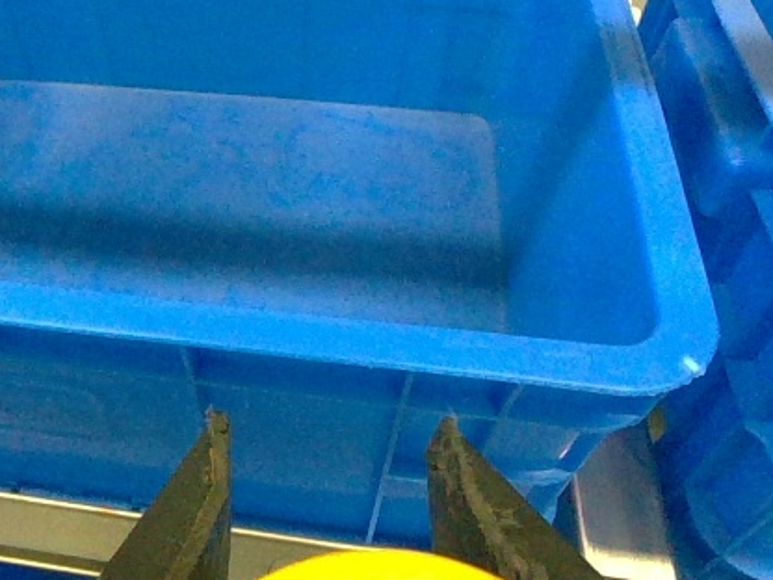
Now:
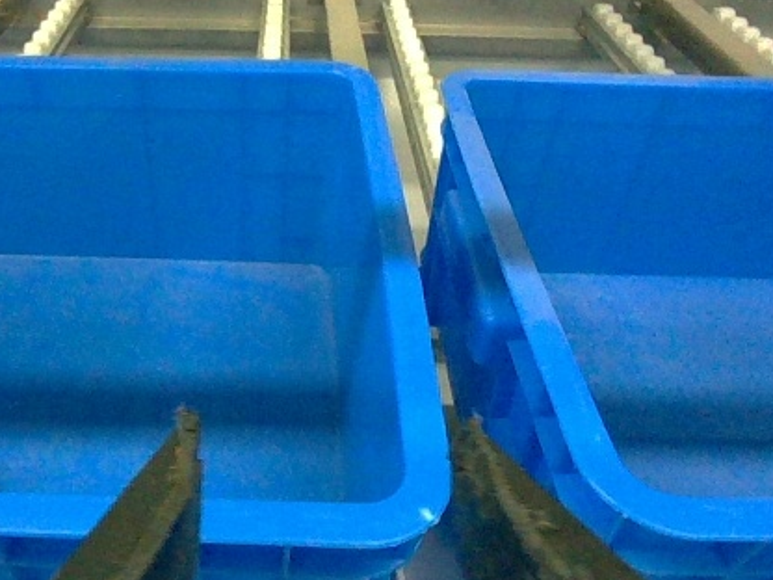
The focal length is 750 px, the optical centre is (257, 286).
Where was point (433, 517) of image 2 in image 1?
[699, 368]
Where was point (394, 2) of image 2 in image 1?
out of view
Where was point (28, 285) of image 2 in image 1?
[167, 121]
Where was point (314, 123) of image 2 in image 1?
out of view
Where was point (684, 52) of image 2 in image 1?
out of view
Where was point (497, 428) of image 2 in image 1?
[715, 292]
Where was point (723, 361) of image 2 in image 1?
out of view
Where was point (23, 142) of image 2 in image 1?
out of view
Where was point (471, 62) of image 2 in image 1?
out of view
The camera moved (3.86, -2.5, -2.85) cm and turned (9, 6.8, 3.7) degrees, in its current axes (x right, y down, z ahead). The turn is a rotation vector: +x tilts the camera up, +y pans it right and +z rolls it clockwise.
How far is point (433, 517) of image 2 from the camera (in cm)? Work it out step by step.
In image 1: (699, 368)
Lens distortion: small
Corrected for the turn = (699, 368) rotated by (-9, -6.8, -3.7) degrees = (604, 456)
Shift in x = 604 - 433 = 171 px
Pixels from centre = 604 - 257 = 347 px
Depth = (focal length × move right - pixels from centre × move ahead) / shift = (750 × 3.86 - 347 × (-2.85)) / 171 = (2895 - (-988.95)) / 171 = 3883.95 / 171 = 22.7 cm
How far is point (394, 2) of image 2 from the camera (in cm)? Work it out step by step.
In image 1: out of view, so can't triangulate
Depth ≈ 102.3 cm
